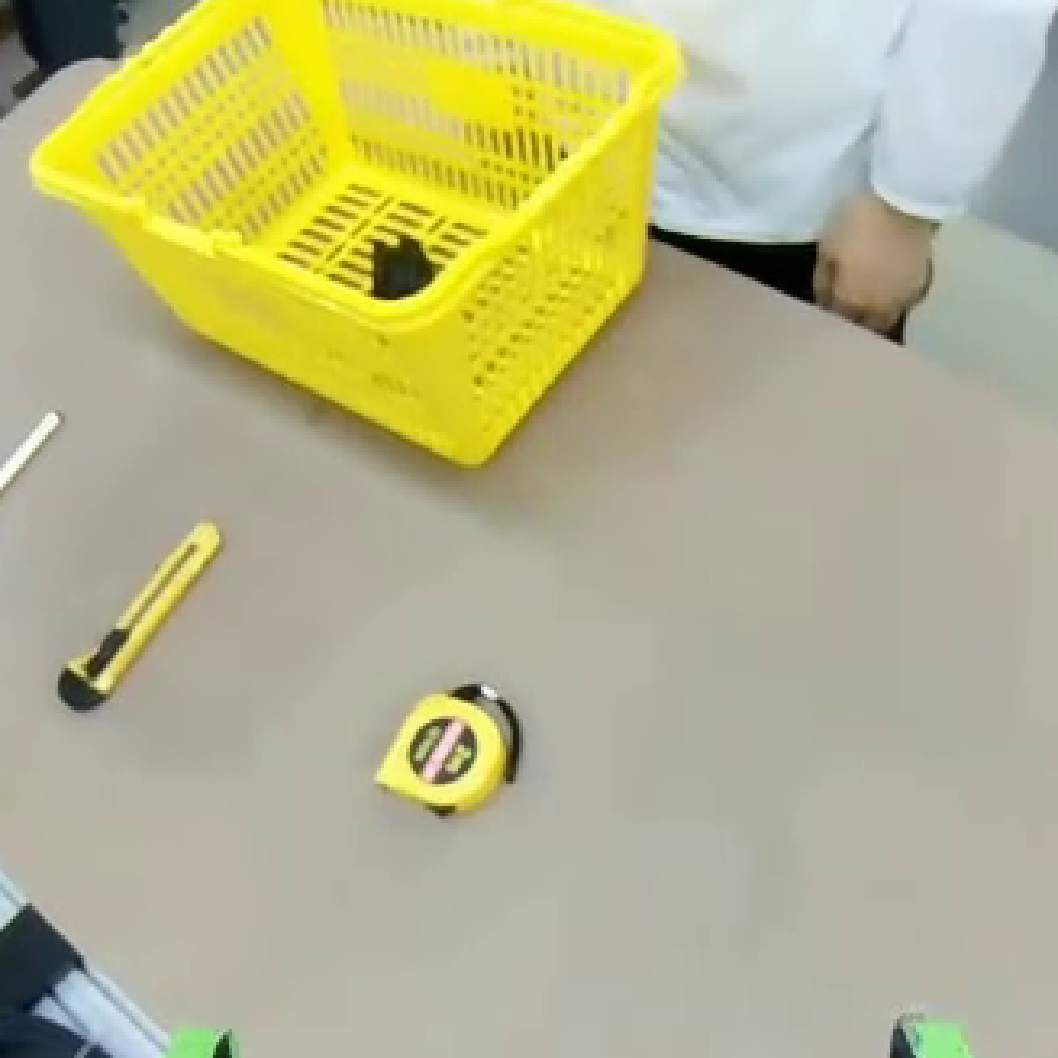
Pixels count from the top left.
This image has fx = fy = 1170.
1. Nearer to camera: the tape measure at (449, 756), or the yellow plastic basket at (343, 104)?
tape measure
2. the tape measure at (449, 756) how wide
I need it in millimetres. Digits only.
64
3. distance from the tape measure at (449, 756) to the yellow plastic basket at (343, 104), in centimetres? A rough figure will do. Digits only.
52
